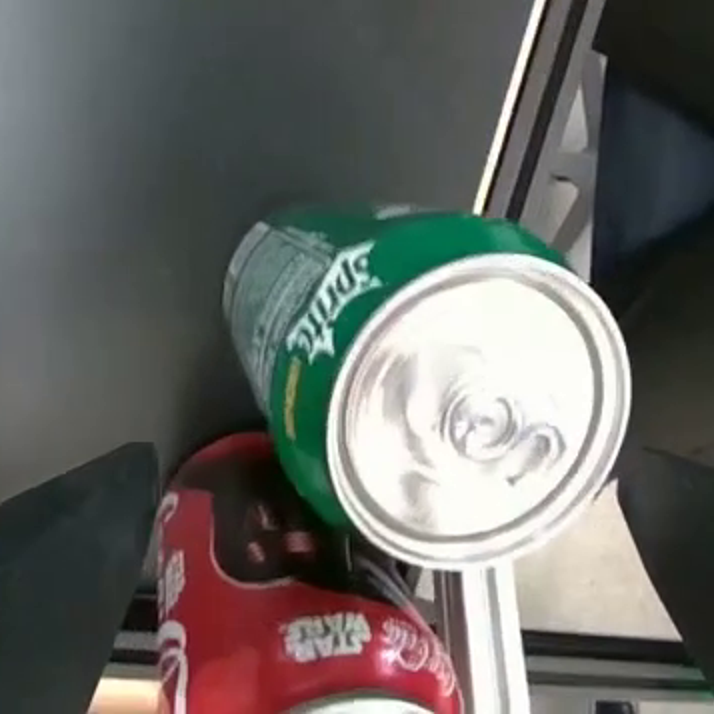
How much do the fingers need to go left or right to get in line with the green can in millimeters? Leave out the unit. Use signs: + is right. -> 7
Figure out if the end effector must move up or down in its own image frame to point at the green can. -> up
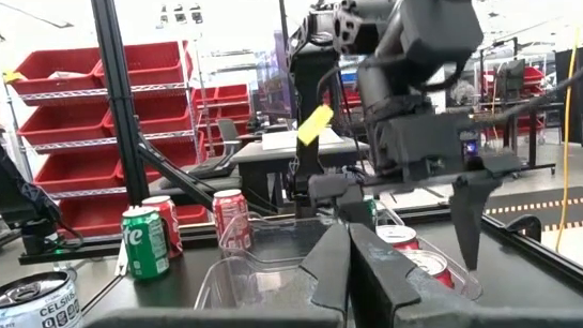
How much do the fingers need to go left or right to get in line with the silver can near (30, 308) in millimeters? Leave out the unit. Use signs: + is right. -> -216
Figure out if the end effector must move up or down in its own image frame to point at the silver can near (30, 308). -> down
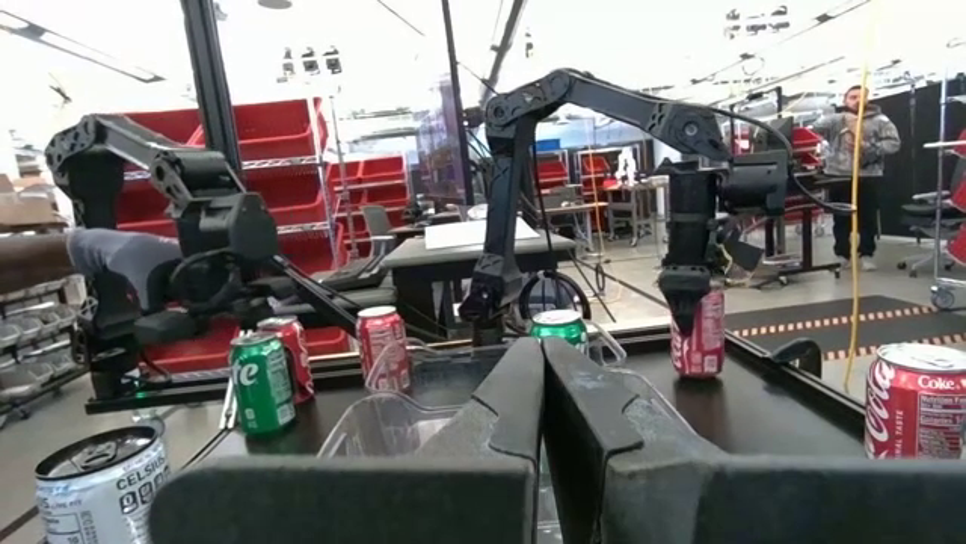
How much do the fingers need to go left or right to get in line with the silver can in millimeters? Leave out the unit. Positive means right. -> -213
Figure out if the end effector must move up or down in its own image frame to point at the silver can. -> down
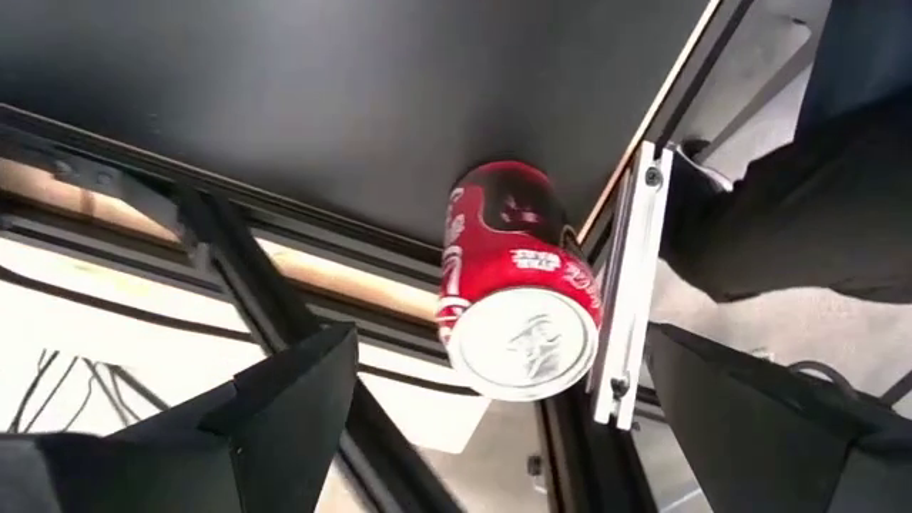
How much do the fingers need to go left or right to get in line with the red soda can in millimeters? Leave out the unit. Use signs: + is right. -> 12
